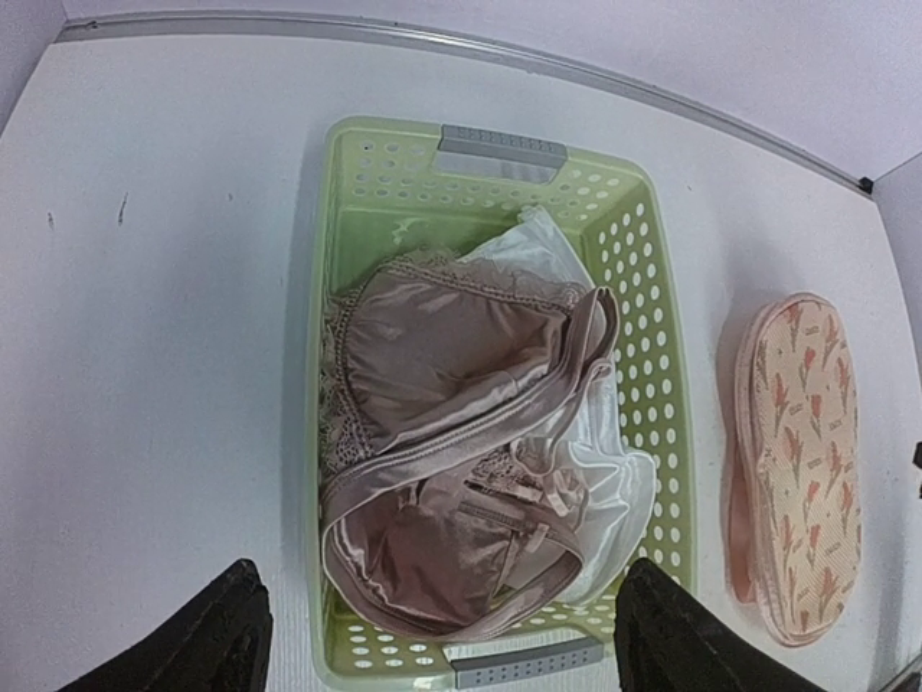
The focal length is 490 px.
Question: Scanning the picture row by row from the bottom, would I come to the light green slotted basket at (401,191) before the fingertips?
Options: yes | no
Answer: no

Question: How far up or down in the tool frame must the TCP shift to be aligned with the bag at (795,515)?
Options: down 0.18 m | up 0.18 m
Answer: down 0.18 m

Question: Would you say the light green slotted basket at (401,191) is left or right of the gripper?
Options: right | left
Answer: left

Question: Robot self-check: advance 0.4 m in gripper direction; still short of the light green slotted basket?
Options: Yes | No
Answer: No

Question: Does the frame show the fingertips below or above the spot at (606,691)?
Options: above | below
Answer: above

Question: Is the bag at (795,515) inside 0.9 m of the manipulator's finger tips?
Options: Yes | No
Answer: Yes

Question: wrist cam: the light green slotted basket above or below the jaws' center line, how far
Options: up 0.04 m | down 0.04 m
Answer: up 0.04 m

